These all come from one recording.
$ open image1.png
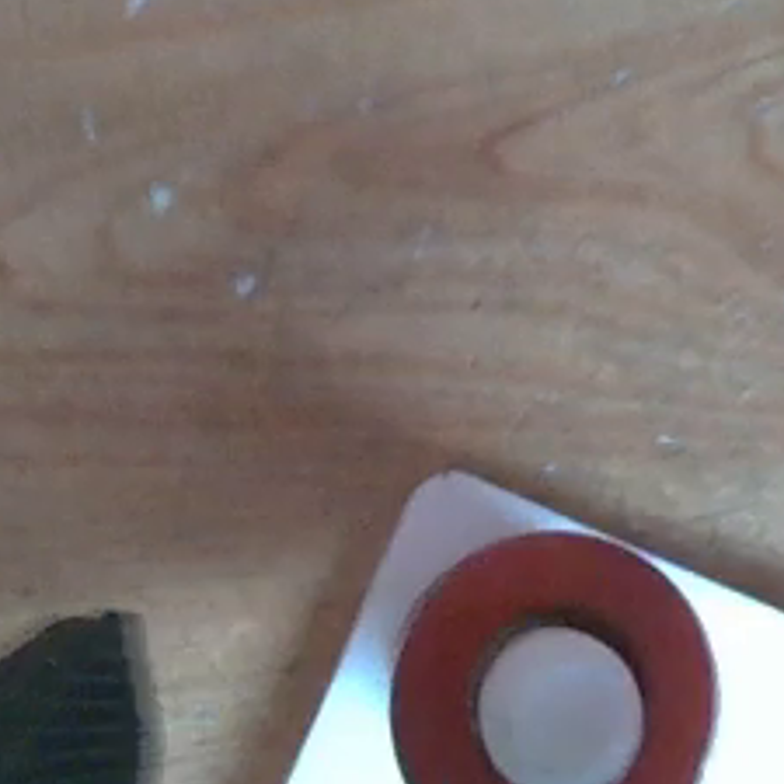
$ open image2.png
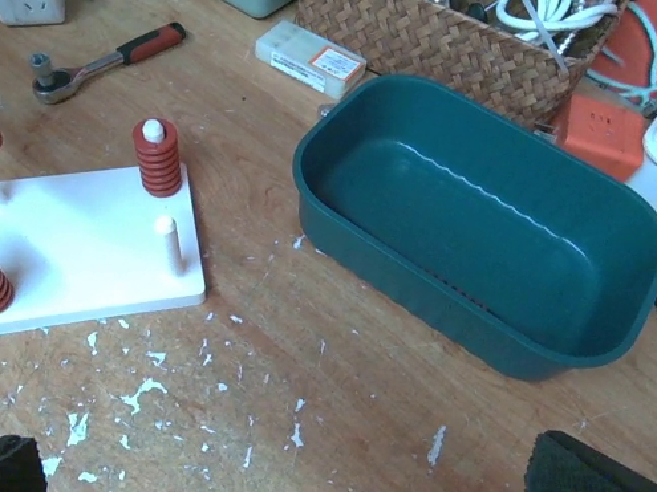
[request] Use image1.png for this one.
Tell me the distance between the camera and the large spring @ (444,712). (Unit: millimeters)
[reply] Approximately 116 mm.
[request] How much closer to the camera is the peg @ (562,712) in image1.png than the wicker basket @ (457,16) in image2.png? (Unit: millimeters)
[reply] 294 mm.
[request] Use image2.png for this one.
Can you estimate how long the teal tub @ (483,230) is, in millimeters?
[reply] Approximately 244 mm.
